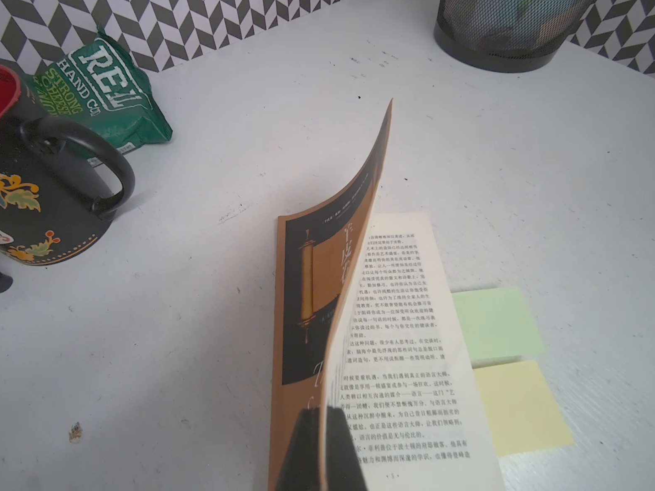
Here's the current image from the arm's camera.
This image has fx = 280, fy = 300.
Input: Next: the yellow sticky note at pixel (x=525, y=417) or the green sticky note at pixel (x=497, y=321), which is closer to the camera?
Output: yellow sticky note
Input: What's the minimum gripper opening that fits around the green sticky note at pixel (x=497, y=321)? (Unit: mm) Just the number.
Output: 62
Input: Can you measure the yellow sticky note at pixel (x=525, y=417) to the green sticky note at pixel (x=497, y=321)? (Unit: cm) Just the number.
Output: 6.5
